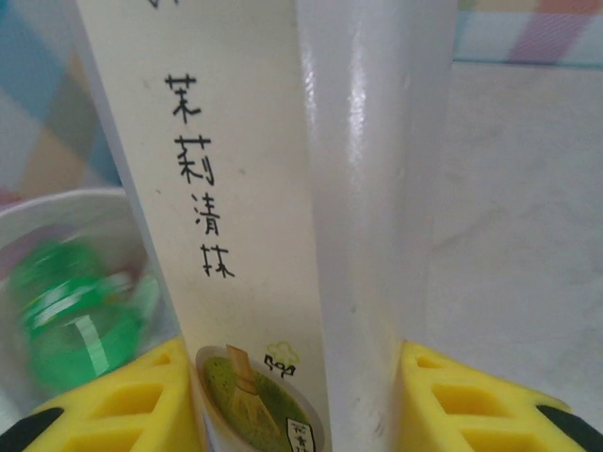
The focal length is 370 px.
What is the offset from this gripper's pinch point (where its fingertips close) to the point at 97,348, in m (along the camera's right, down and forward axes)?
(-0.123, 0.040, 0.133)

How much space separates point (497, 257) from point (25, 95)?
60.9 cm

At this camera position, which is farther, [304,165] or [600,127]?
[600,127]

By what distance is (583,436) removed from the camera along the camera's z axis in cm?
5.6

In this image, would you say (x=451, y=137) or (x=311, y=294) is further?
(x=451, y=137)

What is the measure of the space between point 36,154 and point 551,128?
715 mm

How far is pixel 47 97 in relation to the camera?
1.402 ft

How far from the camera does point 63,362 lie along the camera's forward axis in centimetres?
21.7

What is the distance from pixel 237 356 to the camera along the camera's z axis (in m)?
0.071

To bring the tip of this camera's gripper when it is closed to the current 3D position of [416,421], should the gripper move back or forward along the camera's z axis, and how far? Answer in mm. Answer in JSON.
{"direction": "back", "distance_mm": 33}

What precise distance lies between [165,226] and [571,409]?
1.824ft

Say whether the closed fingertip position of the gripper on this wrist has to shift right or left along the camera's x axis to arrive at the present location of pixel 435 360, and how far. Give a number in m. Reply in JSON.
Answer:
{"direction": "right", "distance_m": 0.029}

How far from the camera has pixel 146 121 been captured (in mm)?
58

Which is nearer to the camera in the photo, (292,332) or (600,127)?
(292,332)

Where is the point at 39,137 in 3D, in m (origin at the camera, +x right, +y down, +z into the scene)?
(-0.295, -0.103, 0.420)

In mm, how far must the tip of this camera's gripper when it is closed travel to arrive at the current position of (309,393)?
28

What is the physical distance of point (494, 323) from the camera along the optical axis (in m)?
0.475

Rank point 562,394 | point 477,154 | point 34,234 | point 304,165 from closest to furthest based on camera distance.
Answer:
point 304,165 < point 34,234 < point 562,394 < point 477,154

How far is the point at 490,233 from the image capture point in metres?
0.518

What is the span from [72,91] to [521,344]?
2.150 feet

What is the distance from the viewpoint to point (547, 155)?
21.83 inches

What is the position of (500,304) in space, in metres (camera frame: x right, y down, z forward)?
(0.269, 0.102, 0.483)

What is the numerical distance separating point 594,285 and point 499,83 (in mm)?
343

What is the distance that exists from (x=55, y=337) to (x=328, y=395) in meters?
0.220

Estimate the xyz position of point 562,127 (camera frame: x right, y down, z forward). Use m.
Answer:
(0.414, -0.155, 0.570)

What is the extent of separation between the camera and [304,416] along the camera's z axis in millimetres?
69

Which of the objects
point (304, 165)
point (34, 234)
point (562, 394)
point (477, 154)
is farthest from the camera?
point (477, 154)
